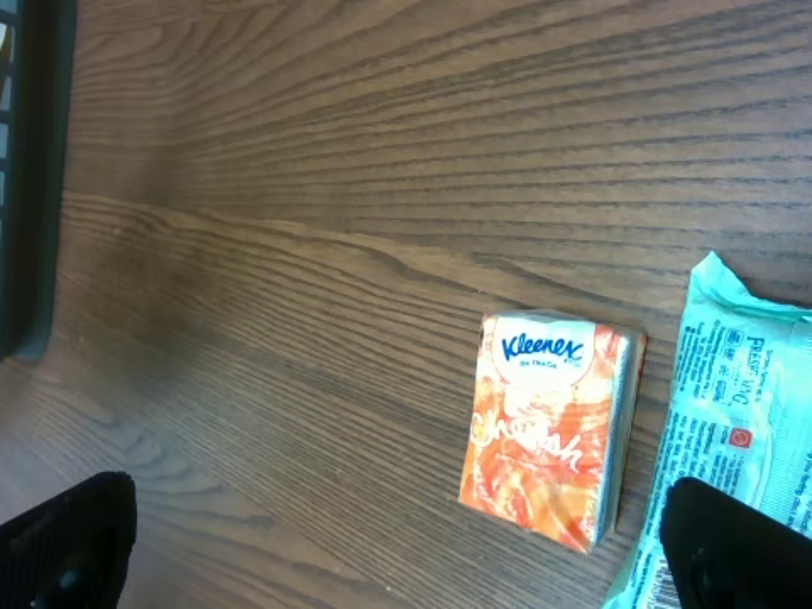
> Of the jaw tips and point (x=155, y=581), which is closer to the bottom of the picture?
point (x=155, y=581)
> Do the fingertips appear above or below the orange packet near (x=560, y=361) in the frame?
below
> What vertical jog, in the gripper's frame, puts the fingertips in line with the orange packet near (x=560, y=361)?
down 22 mm
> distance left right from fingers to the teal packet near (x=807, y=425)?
right 106 mm
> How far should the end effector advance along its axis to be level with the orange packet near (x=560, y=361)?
85 mm
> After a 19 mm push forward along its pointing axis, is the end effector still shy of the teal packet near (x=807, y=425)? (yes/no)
yes
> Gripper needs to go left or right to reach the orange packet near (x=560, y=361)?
right
